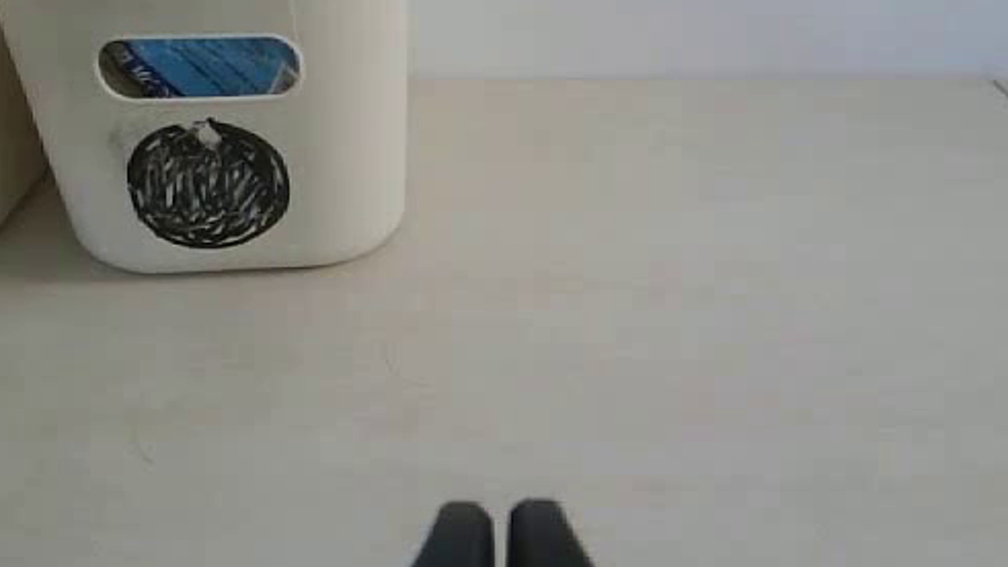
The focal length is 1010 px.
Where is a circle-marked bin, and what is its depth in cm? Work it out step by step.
Position in the image: (323, 146)
Opposite edges: (15, 61), (407, 61)
Span in pixels = 407 - 15 = 392 px
Real span ≈ 15.9 cm
Depth = focal length * real span / span in pixels = 1010 * 15.9 / 392 = 41.0 cm
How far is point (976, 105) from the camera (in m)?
0.642
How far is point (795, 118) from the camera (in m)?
0.627
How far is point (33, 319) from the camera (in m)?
0.444
